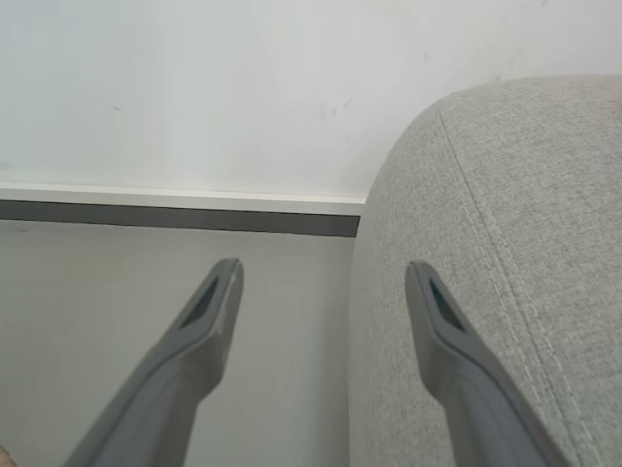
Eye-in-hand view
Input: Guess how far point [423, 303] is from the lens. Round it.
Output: 9 cm or so.
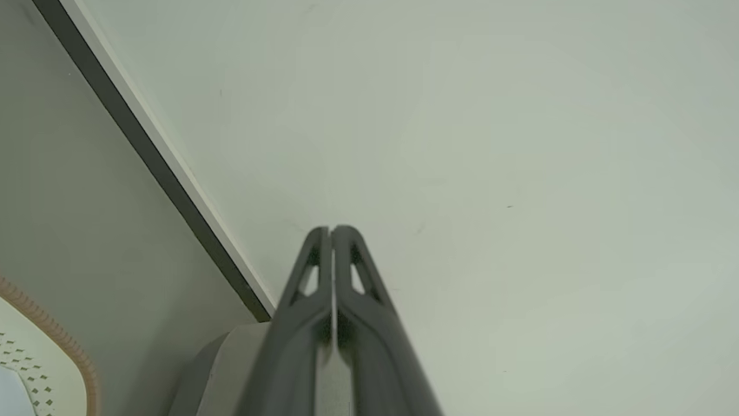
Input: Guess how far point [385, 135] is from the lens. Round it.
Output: 68 cm or so.
